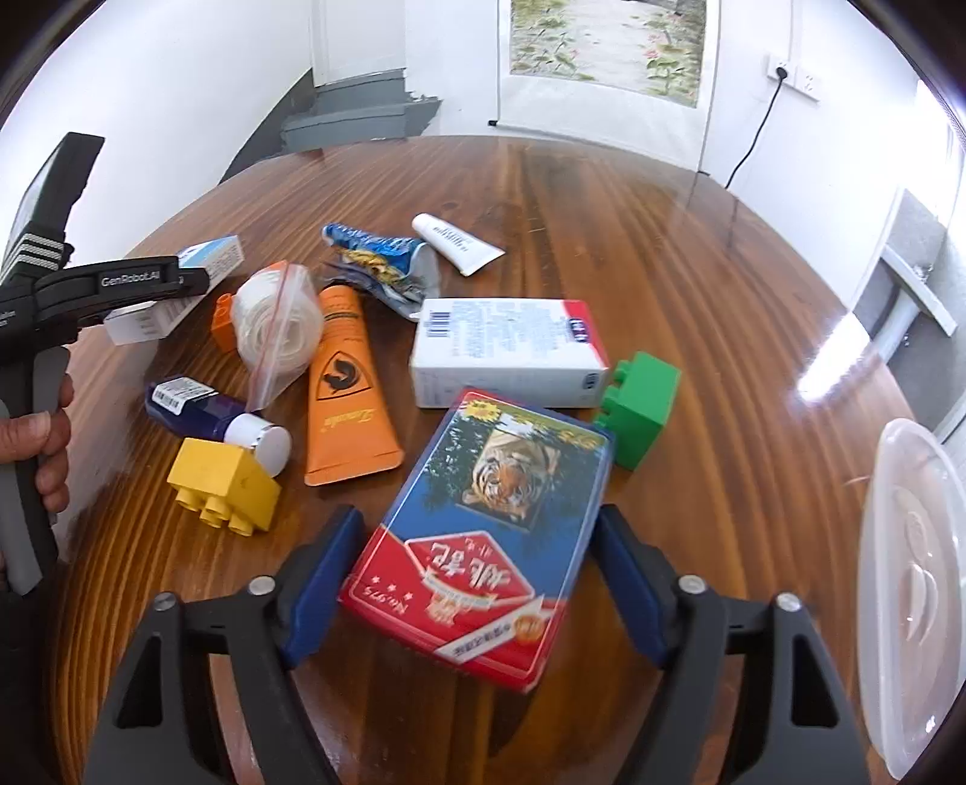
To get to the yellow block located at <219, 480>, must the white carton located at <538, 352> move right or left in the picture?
Left
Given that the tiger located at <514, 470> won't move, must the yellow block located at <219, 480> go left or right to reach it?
Right
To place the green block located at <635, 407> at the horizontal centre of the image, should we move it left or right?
Left
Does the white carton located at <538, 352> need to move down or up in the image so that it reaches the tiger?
Down
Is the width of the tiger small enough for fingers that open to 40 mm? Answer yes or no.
Yes
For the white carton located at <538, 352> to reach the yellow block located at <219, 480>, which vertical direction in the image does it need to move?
Down
